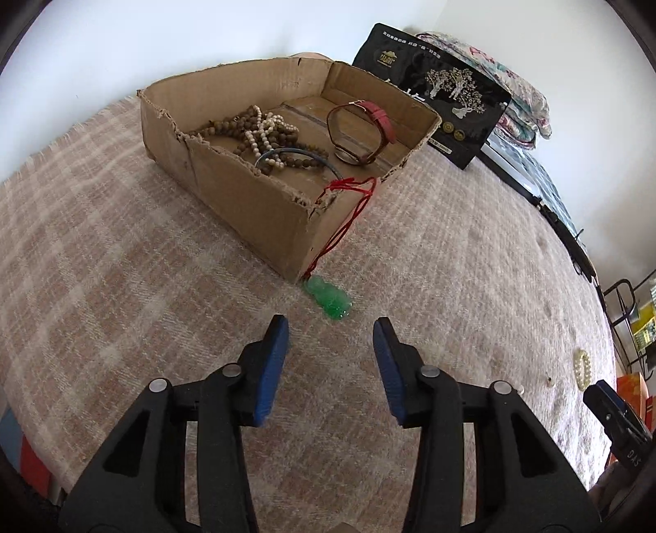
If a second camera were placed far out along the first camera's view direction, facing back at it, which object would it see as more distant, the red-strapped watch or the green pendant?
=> The green pendant.
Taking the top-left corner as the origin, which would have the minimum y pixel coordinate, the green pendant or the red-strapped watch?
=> The red-strapped watch.
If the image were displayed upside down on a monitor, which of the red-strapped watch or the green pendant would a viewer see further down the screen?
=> The red-strapped watch.
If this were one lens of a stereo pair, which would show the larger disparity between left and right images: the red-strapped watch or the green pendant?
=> The green pendant.
